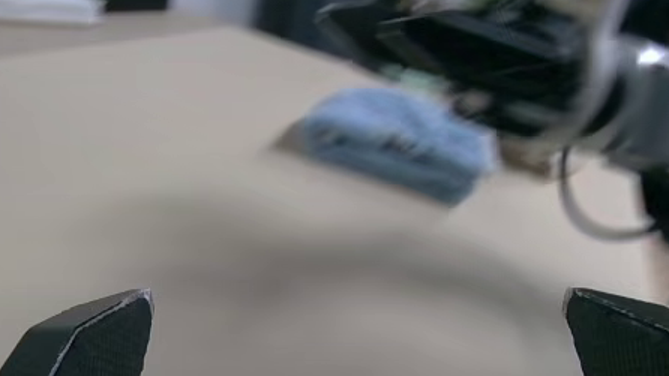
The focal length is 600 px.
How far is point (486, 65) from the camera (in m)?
0.25
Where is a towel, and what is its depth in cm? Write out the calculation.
Location: (389, 135)
Endpoints: (314, 109), (492, 170)
Size in the image = sqrt((492 - 314)**2 + (170 - 109)**2) = 188 px
True size ~ 15.4 cm
Distance from the camera = focal length * true size / size in the image = 600 * 15.4 / 188 = 49.1 cm
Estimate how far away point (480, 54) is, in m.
0.25
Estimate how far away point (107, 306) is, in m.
0.09
